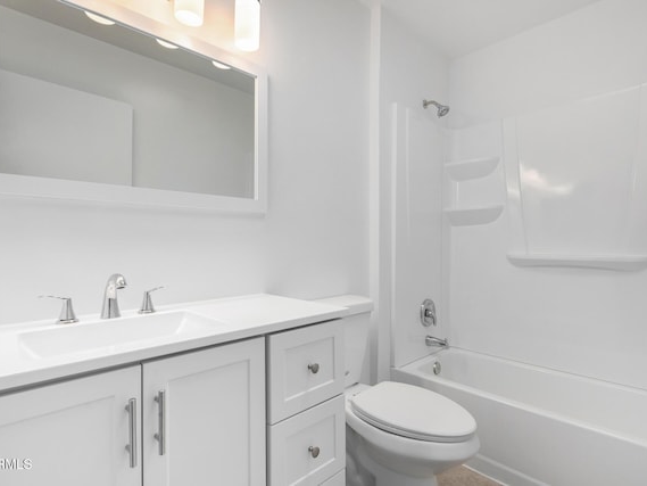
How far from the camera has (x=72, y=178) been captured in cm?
104

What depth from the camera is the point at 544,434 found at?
64.7 inches

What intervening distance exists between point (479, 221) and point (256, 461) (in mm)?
2023

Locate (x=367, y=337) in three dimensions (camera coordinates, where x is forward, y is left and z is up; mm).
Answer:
(1806, -218, -468)

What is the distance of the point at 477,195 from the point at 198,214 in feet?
6.10

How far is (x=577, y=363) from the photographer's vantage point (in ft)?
6.77

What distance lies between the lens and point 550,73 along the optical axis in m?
2.21

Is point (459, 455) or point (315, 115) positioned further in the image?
point (315, 115)

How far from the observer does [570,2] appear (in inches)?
79.8

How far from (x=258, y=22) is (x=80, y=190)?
876 millimetres

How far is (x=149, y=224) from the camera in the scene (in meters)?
1.21

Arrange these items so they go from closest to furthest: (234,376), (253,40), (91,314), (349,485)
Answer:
(234,376) < (91,314) < (253,40) < (349,485)

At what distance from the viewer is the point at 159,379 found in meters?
0.77

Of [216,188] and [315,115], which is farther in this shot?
[315,115]

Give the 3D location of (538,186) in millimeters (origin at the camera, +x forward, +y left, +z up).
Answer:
(2194, -1278, 339)

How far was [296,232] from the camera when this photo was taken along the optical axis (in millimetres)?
1668

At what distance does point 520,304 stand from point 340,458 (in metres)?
1.60

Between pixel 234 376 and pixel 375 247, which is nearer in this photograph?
pixel 234 376

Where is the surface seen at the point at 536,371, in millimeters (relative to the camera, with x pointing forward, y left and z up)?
(2148, -1238, -750)

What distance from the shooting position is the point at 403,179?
2157 mm

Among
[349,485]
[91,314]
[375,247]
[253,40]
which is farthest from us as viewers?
[375,247]

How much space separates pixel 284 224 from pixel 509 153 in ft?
5.16

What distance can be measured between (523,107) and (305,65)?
1.46m
